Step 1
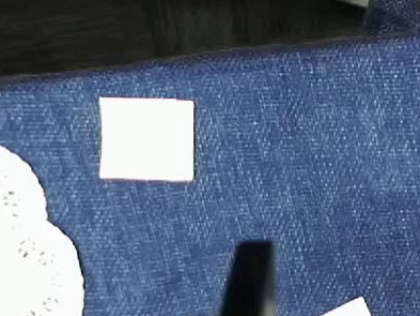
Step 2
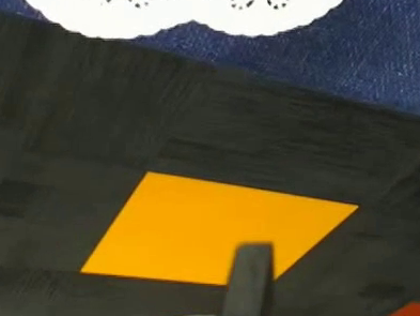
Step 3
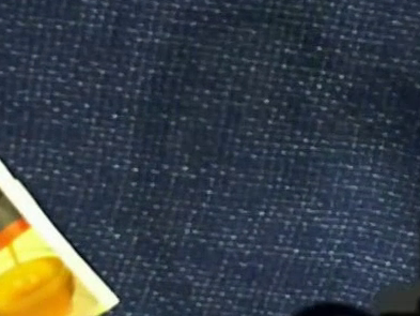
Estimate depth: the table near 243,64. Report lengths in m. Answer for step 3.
0.242
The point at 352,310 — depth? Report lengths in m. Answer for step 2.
2.879
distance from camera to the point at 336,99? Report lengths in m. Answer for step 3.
0.239
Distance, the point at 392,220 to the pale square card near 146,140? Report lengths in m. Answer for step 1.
0.188
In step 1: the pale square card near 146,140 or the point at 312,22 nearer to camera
pale square card near 146,140
